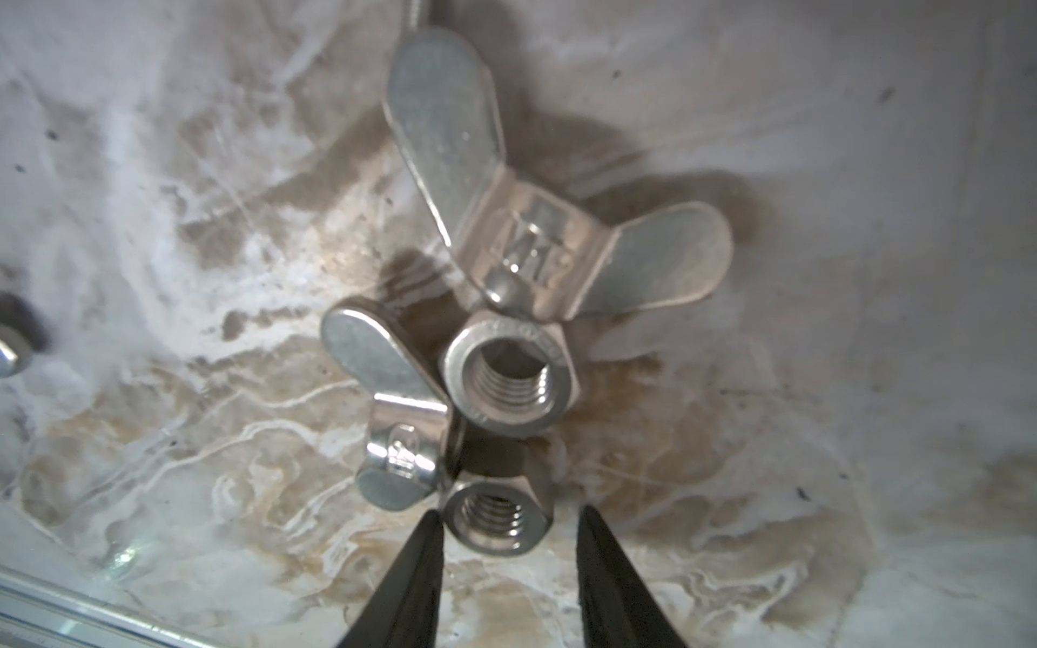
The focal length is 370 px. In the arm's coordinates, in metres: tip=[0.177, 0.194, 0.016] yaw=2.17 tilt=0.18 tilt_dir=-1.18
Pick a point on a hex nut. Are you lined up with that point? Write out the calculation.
Hex nut: pixel (498, 519)
Spot straight below the gripper: (507, 530)
Offset right in the image ≈ -0.002 m
Offset up in the image ≈ 0.008 m
Image right, in the arm's axes = (cos(yaw), sin(yaw)) = (cos(2.17), sin(2.17)) = (-0.564, 0.826)
Image up, in the arm's axes = (-sin(yaw), cos(yaw)) = (-0.826, -0.564)
Move = offset right * image right + offset up * image up = -0.002 * (-0.564, 0.826) + 0.008 * (-0.826, -0.564) = (-0.005, -0.006) m
Goal = tip + move = (0.177, 0.194) + (-0.005, -0.006) = (0.172, 0.188) m
Length of the move = sqrt((-0.005)^2 + (-0.006)^2) = 0.008 m
Lined up (within 0.02 m)? 0.008 < 0.02, so yes
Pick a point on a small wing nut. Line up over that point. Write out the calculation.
Small wing nut: pixel (392, 403)
Spot straight below the gripper: (507, 530)
Offset right in the image ≈ -0.021 m
Offset up in the image ≈ 0.042 m
Image right, in the arm's axes = (cos(yaw), sin(yaw)) = (cos(2.17), sin(2.17)) = (-0.564, 0.826)
Image up, in the arm's axes = (-sin(yaw), cos(yaw)) = (-0.826, -0.564)
Move = offset right * image right + offset up * image up = -0.021 * (-0.564, 0.826) + 0.042 * (-0.826, -0.564) = (-0.023, -0.041) m
Goal = tip + move = (0.177, 0.194) + (-0.023, -0.041) = (0.154, 0.153) m
Length of the move = sqrt((-0.023)^2 + (-0.041)^2) = 0.047 m
Lined up before moving (within 0.02 m)? 0.047 >= 0.02, so no
